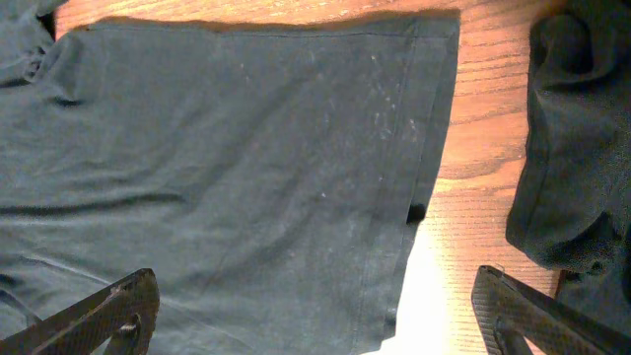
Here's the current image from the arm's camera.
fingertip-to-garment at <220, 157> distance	19.2 cm.
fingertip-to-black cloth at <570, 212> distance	18.1 cm.
